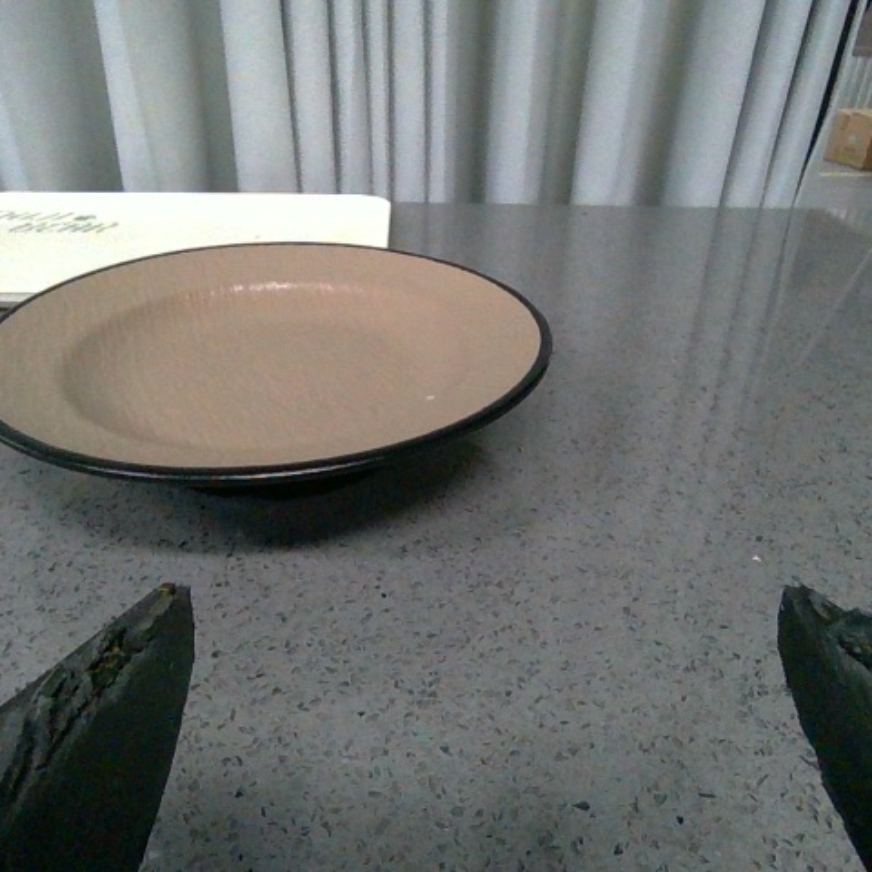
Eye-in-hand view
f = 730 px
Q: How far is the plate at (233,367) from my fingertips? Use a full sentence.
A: The separation between the fingertips and the plate at (233,367) measures 248 millimetres.
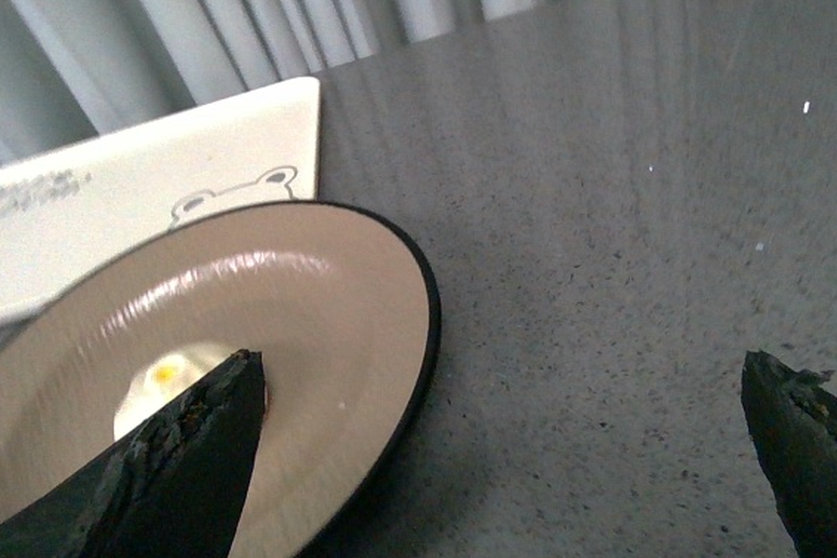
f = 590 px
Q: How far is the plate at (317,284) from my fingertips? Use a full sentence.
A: The separation between the fingertips and the plate at (317,284) measures 206 millimetres.
